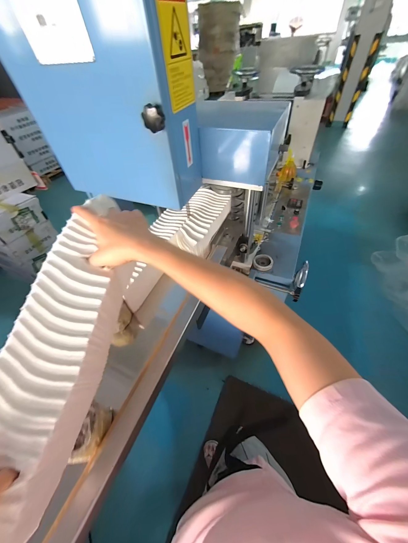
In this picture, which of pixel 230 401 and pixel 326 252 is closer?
pixel 230 401

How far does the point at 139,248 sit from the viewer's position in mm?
256

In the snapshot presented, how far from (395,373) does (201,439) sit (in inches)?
44.61

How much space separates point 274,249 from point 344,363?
0.727m

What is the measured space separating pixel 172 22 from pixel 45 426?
619 mm

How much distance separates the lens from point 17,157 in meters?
1.485

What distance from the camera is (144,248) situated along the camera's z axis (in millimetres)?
255

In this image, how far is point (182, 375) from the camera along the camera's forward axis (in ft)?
4.303

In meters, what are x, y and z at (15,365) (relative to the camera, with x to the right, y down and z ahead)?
(-0.202, 0.101, 0.223)

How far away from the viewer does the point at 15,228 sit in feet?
4.669

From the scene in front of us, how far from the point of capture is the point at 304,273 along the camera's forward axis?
896mm

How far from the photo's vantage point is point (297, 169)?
4.538 feet

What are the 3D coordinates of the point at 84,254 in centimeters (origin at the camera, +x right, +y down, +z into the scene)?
(-16.6, -2.3, 29.0)

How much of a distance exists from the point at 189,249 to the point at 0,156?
5.547 feet

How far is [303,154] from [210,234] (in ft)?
3.631

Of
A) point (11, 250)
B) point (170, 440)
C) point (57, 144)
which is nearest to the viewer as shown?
point (57, 144)

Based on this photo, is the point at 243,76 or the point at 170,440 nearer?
the point at 170,440

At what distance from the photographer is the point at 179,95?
1.425ft

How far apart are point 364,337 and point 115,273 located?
1555 mm

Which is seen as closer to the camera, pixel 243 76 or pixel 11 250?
pixel 243 76

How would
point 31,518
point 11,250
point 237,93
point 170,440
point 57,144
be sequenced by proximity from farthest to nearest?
point 11,250, point 237,93, point 170,440, point 57,144, point 31,518

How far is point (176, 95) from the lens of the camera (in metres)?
0.425

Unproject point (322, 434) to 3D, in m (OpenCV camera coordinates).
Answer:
(0.103, 0.141, 0.180)
